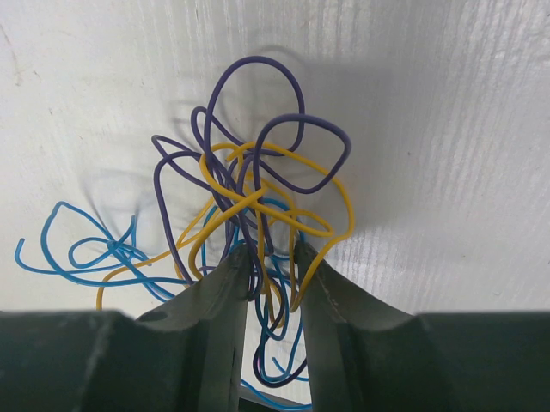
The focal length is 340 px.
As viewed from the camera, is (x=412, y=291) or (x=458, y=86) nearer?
(x=458, y=86)

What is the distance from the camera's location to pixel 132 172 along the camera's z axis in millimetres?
152

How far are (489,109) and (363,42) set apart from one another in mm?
41

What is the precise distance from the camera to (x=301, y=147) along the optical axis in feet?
0.395

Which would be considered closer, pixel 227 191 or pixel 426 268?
pixel 227 191

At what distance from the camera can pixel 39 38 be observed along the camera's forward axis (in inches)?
5.03

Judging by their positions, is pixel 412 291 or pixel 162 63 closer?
pixel 162 63

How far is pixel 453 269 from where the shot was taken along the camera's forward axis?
13.0 cm

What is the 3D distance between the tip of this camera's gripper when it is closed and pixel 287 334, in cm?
6.2

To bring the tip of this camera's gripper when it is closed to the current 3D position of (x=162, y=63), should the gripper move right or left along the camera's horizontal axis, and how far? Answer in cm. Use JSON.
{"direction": "left", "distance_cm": 3.9}

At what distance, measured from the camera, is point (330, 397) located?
0.235 ft

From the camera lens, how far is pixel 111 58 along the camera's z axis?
0.123 meters

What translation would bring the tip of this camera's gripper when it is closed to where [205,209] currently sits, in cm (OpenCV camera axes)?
(-3.0, -1.8, 0.1)

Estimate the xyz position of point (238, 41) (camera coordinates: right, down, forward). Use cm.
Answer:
(-1.2, -5.4, 10.7)

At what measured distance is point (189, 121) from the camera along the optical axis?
0.421 feet

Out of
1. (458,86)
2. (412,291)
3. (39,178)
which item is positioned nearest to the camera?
(458,86)

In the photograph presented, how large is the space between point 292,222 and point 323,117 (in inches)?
1.46

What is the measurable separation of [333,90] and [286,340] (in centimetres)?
13.8

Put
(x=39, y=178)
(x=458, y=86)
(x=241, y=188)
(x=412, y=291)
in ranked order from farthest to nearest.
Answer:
(x=39, y=178) > (x=412, y=291) > (x=241, y=188) > (x=458, y=86)

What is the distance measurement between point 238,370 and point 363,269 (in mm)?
67

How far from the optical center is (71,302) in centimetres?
24.1

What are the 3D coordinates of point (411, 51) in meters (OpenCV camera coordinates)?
(0.038, -0.045, 0.094)

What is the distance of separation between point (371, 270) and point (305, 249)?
1.25 inches

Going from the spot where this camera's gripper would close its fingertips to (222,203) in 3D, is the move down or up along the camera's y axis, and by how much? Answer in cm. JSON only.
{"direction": "up", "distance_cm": 2.0}

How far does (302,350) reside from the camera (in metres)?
0.189

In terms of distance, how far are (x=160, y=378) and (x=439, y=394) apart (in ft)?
0.116

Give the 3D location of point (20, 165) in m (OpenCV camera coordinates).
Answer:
(-0.134, -0.024, 0.173)
